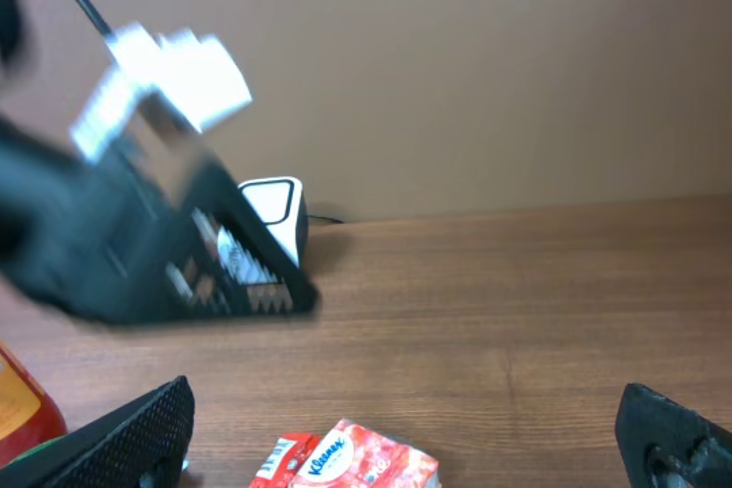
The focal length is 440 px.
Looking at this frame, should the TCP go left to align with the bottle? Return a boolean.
true

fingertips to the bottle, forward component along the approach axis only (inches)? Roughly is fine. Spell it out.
five inches

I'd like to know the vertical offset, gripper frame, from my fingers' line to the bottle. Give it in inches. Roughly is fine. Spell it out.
six inches down

